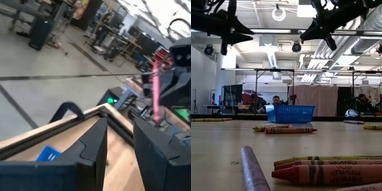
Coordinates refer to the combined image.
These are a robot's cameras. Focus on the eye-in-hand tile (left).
Q1. Estimate how far the crayon located at x=155, y=90 sits to the left or right of the gripper tips.
A1. 6.4 centimetres right.

Q2. Distance of the crayon located at x=155, y=90 from the lens?
A2. The depth is 26.1 centimetres.

